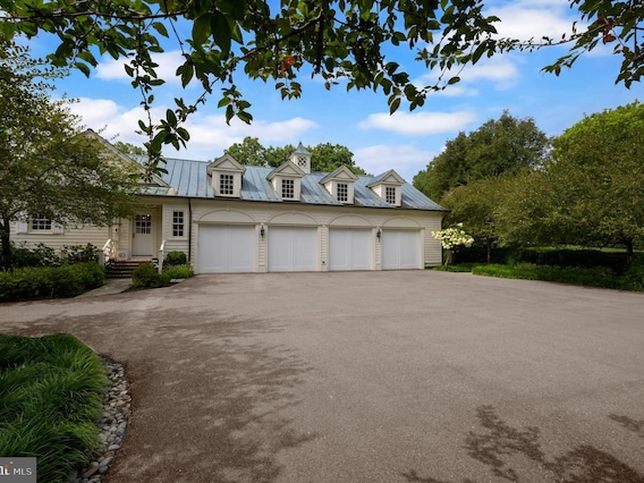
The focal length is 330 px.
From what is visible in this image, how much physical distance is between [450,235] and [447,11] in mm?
17974

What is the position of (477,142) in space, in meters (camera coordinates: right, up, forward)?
(14.74, 9.38, 31.50)

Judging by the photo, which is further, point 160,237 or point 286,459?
point 160,237

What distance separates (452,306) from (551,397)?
493 centimetres

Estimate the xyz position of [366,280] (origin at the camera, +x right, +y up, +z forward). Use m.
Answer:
(1.84, -1.60, 13.65)

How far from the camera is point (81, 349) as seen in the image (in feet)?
13.0

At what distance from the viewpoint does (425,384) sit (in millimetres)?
3625

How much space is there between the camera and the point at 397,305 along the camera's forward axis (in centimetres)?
826

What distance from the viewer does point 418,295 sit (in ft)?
32.7

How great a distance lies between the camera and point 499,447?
8.31 ft

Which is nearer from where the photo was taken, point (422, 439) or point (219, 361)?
point (422, 439)

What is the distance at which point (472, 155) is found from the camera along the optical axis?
3097 centimetres

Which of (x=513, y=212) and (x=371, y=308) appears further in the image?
(x=513, y=212)

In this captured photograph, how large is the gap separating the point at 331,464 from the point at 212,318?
16.4ft

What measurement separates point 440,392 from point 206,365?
2.75 metres

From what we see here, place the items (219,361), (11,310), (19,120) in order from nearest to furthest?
(219,361) → (19,120) → (11,310)

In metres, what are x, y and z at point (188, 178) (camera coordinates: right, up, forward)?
(-6.84, 3.23, 17.06)

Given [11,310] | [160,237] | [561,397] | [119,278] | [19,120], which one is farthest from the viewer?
[160,237]

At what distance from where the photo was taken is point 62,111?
30.1ft

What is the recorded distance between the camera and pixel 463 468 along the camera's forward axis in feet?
7.52

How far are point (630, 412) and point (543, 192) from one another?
38.5 feet

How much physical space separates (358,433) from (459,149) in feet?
112

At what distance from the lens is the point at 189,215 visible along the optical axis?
15.4 meters
